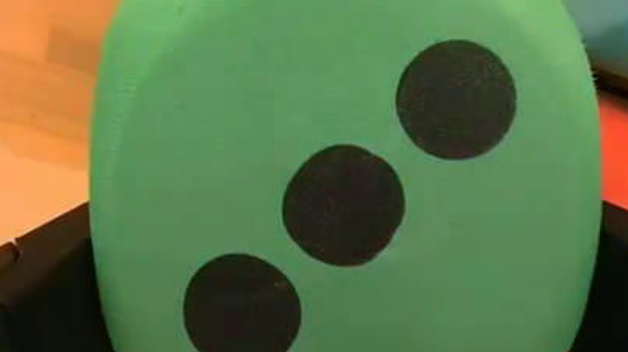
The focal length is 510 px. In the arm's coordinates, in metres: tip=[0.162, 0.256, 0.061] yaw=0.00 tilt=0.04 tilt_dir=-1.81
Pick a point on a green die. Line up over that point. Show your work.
Green die: pixel (346, 155)
Going straight down, the gripper lands at: (347, 202)
Gap right in the picture ≈ -0.003 m
Gap up in the picture ≈ 0.026 m
Picture right, in the arm's axes = (cos(yaw), sin(yaw)) = (cos(0.00), sin(0.00)) = (1.000, 0.000)
Picture up, in the arm's axes = (-sin(yaw), cos(yaw)) = (0.000, 1.000)
Move = gap right × picture right + gap up × picture up = -0.003 × (1.000, 0.000) + 0.026 × (0.000, 1.000) = (-0.003, 0.026) m
New position = tip + move = (0.162, 0.256) + (-0.003, 0.026) = (0.159, 0.282) m
Length of the move = √((-0.003)² + 0.026²) = 0.026 m
Already lined up (within 0.02 m)? 0.026 ≥ 0.02, so no
